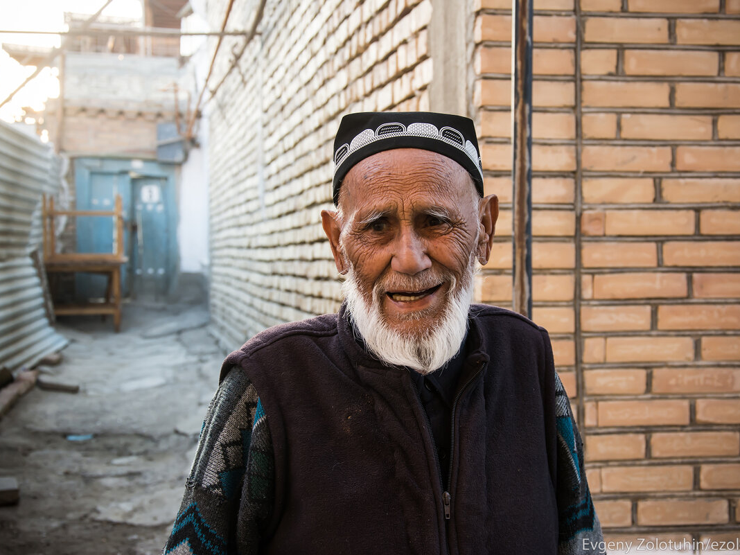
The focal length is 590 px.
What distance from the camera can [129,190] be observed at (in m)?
13.5

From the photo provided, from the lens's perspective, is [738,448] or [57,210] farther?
[57,210]

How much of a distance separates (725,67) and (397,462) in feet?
7.09

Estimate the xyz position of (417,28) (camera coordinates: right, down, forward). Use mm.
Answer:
(210, -1098, 2574)

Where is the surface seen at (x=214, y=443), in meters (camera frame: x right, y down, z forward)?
(-0.32, 0.34, 1.22)

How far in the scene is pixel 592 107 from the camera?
2322 millimetres

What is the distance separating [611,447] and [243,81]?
234 inches

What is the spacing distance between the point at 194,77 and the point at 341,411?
12801 mm

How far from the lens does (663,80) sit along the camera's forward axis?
7.63ft

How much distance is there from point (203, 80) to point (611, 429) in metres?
10.8

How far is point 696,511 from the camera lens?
2343 mm

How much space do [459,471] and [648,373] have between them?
1.48 m

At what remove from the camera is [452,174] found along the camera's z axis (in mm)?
1357

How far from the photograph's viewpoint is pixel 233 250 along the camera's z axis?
792 cm

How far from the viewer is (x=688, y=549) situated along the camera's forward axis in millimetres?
2342

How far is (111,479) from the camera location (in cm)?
414

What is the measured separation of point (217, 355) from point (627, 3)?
701 centimetres

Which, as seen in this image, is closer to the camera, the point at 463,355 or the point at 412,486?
the point at 412,486

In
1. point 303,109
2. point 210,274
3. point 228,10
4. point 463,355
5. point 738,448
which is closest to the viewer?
point 463,355

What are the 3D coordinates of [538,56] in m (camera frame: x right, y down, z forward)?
(0.66, -0.87, 2.29)

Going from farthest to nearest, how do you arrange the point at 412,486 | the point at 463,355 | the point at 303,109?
the point at 303,109 > the point at 463,355 > the point at 412,486

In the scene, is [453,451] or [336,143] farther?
[336,143]

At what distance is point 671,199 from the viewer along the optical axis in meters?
2.33
